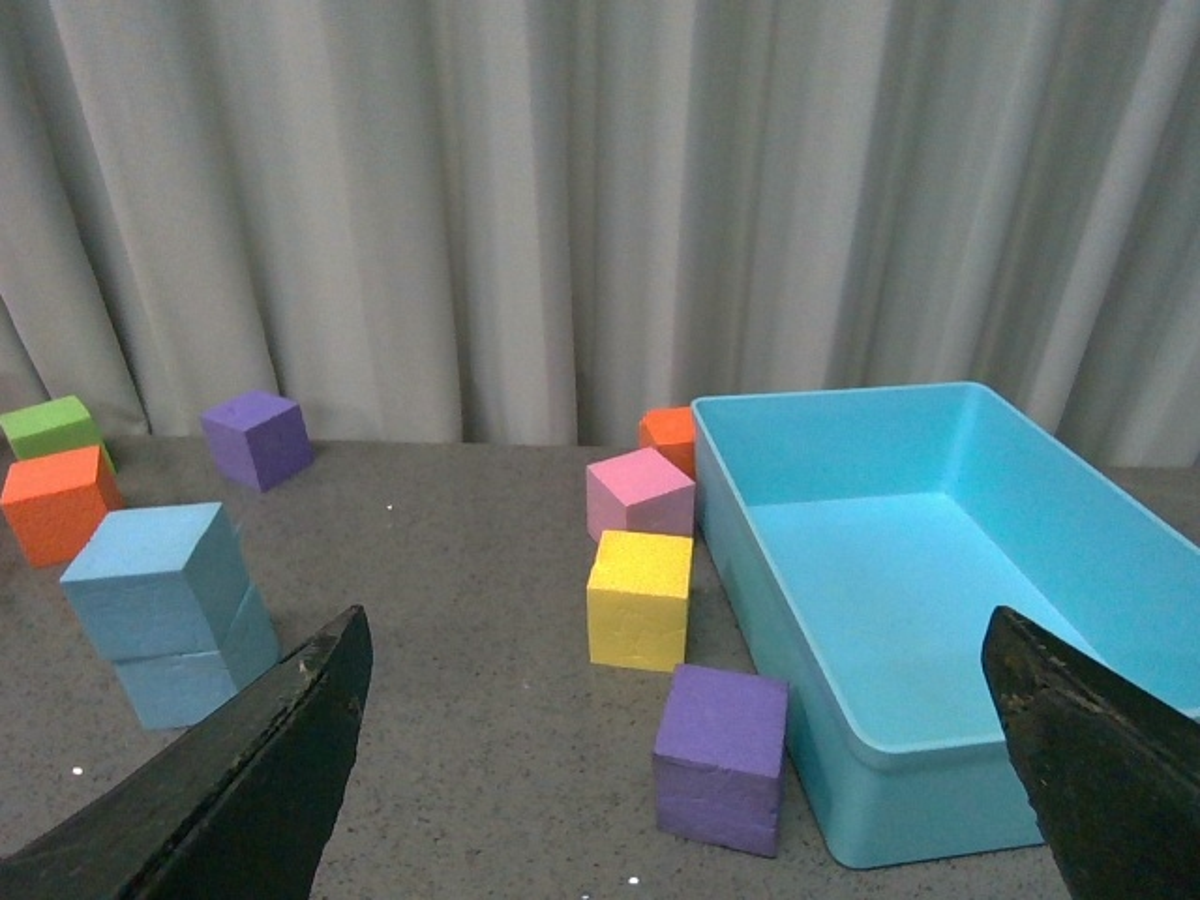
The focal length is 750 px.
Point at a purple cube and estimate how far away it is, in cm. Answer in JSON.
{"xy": [720, 756], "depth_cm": 33.9}
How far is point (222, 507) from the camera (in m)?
0.413
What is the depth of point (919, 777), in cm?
30.8
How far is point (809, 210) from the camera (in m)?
0.629
